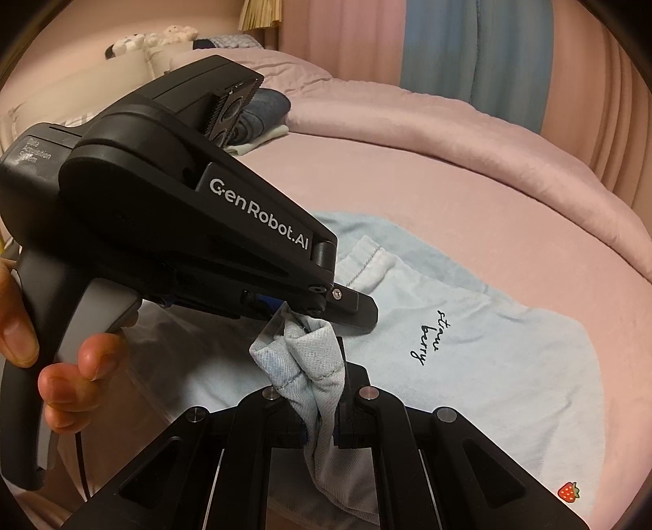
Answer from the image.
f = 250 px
<question>The spot at pixel (x=435, y=394) — depth?</question>
<answer>12.1 cm</answer>
<question>From the camera, how far is the lettering at pixel (x=436, y=340)?</question>
<answer>14.5 cm</answer>
<question>Okay, the spot at pixel (x=415, y=314) versus the spot at pixel (x=399, y=373): which one's closer to the camera?</question>
<answer>the spot at pixel (x=399, y=373)</answer>
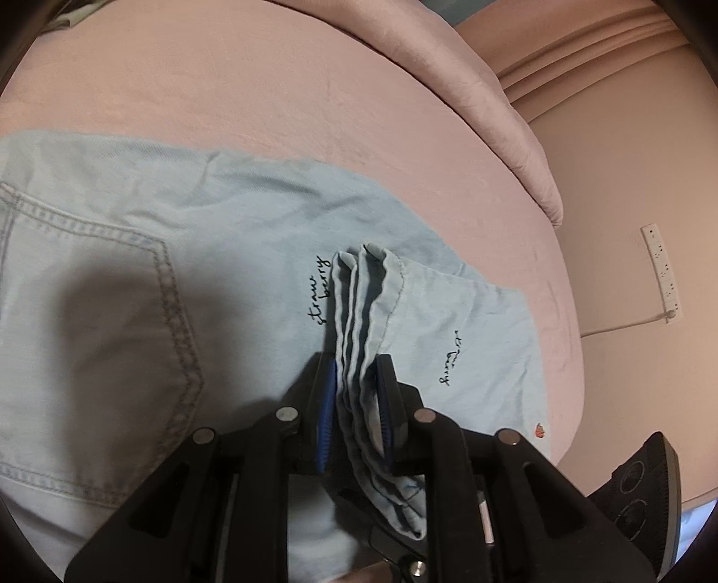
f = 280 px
<question>The rolled pink duvet at pixel (x=471, y=76) — depth?</question>
<answer>38.7 cm</answer>
<question>From the camera, how far is the spot at pixel (x=557, y=369)?</question>
<answer>36.2 cm</answer>
<question>Okay, the bunched hem at pixel (x=359, y=305) versus the spot at pixel (x=303, y=147): which one's closer to the camera?</question>
<answer>the bunched hem at pixel (x=359, y=305)</answer>
